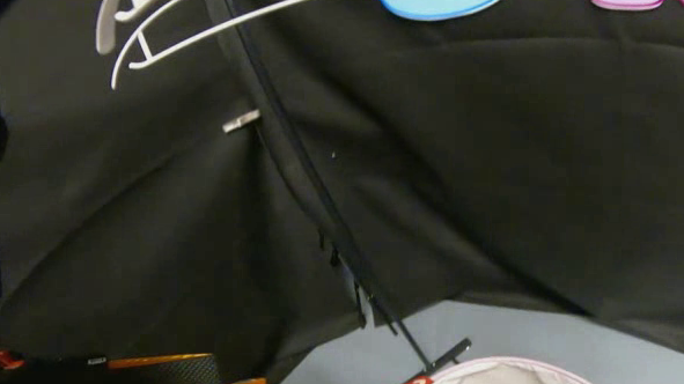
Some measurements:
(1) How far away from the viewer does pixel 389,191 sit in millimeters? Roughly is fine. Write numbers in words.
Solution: one thousand twenty-two millimetres
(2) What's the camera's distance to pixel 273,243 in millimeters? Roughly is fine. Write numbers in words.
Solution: one thousand one hundred fifty-eight millimetres
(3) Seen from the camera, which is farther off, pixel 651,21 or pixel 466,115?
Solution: pixel 466,115
